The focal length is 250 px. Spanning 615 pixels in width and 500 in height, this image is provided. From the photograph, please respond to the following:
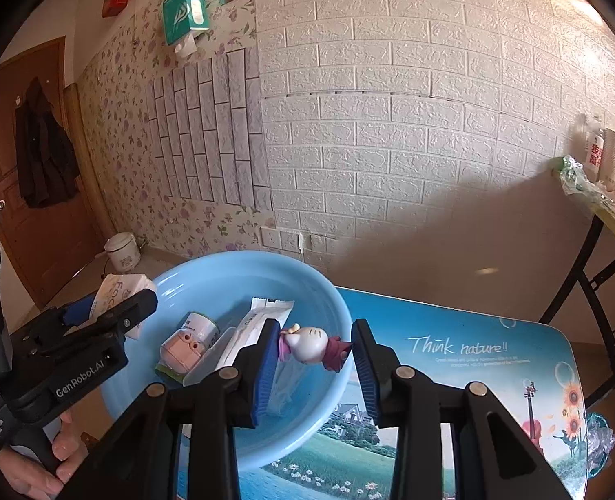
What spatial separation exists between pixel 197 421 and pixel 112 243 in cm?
177.0

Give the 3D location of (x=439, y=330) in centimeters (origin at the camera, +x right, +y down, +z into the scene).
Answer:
(18.1, 10.9, 29.4)

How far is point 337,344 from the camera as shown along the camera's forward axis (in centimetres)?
11.2

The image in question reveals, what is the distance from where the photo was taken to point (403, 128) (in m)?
0.574

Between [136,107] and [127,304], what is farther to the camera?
[136,107]

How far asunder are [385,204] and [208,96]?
72.5cm

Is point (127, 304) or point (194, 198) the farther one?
point (194, 198)

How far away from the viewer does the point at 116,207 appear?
144.8 centimetres

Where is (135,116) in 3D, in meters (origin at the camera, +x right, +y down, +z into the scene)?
(-0.871, -0.682, 0.906)

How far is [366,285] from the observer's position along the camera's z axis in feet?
2.999

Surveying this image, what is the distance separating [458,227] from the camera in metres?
0.647

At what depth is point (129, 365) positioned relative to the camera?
19.5 centimetres

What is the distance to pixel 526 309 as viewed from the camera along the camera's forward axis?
0.652 metres

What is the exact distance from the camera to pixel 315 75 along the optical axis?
1.887ft

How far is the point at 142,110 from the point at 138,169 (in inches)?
13.96

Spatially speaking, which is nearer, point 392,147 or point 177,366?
point 177,366

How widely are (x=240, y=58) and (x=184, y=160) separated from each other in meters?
0.506
